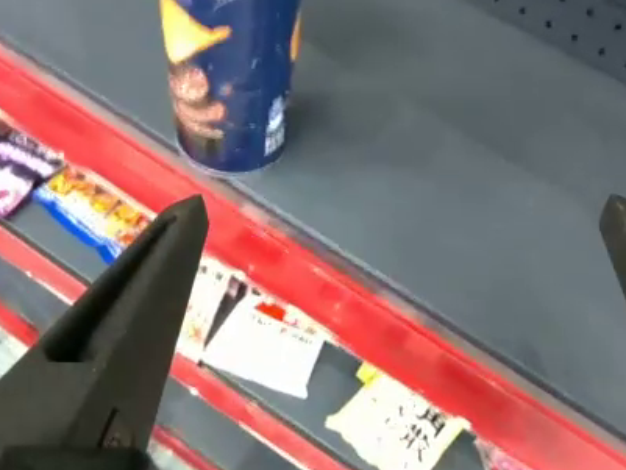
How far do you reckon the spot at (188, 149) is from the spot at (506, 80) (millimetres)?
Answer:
The distance from the spot at (188, 149) to the spot at (506, 80) is 254 millimetres.
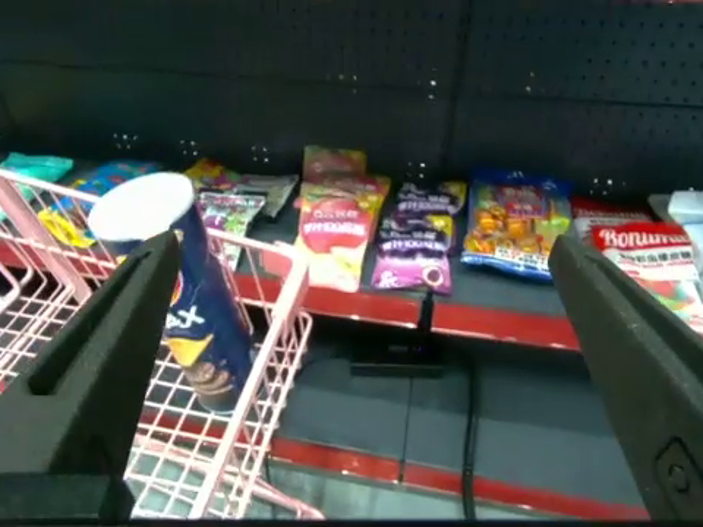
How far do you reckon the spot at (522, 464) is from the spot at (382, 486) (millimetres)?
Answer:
The distance from the spot at (522, 464) to the spot at (382, 486) is 272 millimetres.
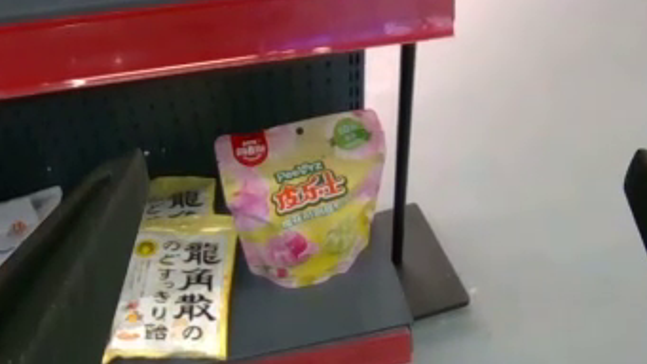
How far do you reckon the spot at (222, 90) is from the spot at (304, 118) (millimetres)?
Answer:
The distance from the spot at (222, 90) to the spot at (304, 118) is 113 millimetres.
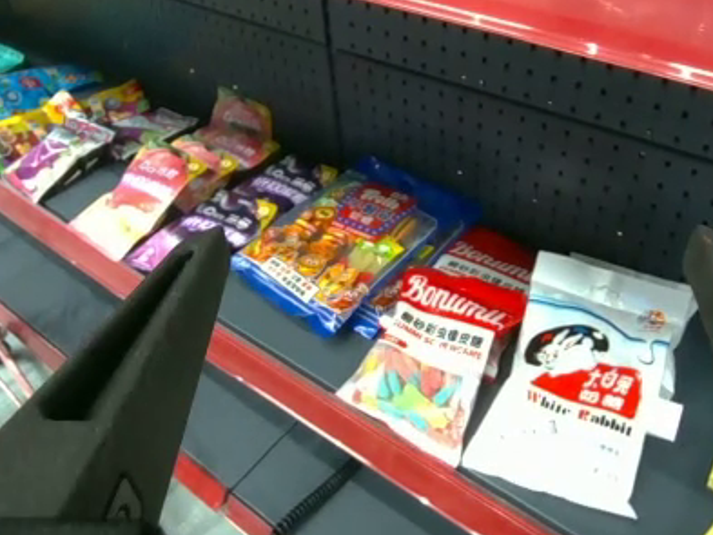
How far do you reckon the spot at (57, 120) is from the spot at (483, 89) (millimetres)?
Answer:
The distance from the spot at (57, 120) to the spot at (483, 89) is 683 millimetres.
